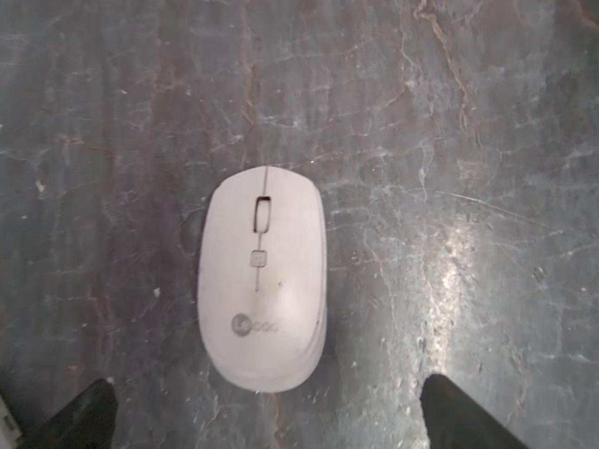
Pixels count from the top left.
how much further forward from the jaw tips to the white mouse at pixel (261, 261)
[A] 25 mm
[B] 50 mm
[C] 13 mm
[B] 50 mm
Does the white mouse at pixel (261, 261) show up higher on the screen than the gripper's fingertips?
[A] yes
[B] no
[A] yes
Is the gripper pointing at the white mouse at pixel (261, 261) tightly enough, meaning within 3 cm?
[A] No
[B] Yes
[B] Yes
